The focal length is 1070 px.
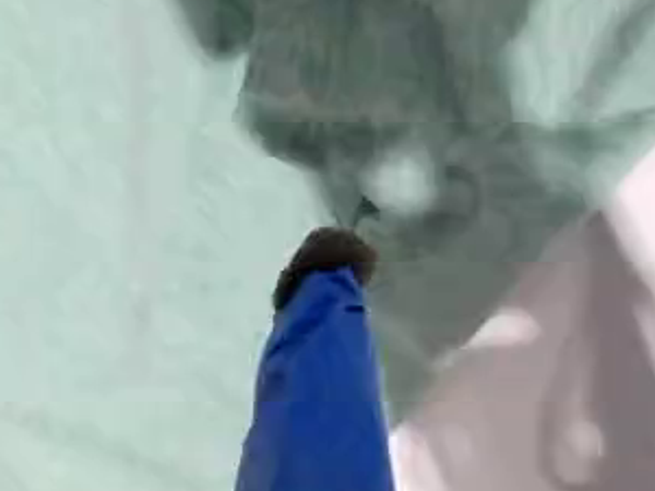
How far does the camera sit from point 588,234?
0.231 meters

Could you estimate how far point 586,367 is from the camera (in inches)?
9.83

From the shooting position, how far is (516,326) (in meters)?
0.249

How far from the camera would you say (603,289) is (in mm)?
238

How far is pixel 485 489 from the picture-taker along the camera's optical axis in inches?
10.92

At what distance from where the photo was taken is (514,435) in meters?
0.266

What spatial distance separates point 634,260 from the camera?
0.233 metres

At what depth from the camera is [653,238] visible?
0.750ft

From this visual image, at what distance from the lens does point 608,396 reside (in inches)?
9.90

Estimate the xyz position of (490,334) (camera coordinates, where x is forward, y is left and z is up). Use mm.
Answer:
(252, -38, -21)
